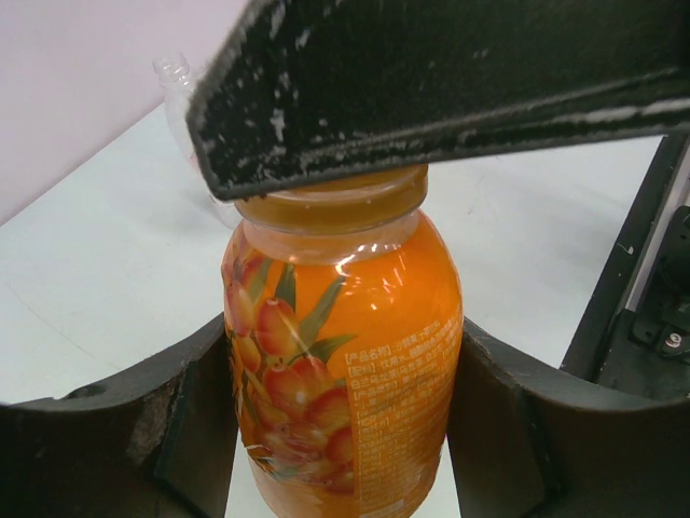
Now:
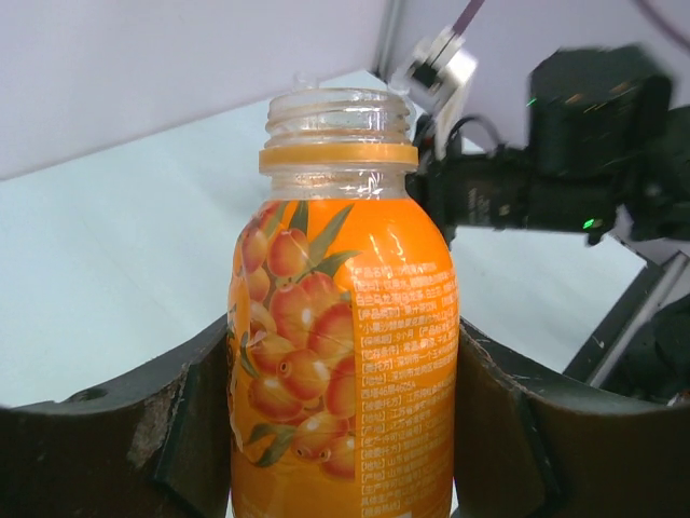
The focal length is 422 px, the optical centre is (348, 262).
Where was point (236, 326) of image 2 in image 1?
moved
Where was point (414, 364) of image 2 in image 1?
moved
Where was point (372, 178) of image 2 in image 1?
moved
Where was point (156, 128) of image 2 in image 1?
[72, 167]
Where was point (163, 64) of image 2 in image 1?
[40, 95]
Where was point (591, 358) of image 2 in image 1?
[621, 271]
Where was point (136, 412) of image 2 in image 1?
on the gripper
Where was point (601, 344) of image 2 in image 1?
[629, 251]
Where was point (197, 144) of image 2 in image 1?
[119, 169]
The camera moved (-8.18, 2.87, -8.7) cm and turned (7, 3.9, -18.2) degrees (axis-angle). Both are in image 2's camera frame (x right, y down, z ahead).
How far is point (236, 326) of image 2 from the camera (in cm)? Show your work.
In image 1: it moved, so can't triangulate
Depth ≈ 10.4 cm
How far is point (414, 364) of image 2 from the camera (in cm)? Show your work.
In image 1: it moved, so can't triangulate
Depth ≈ 9.4 cm
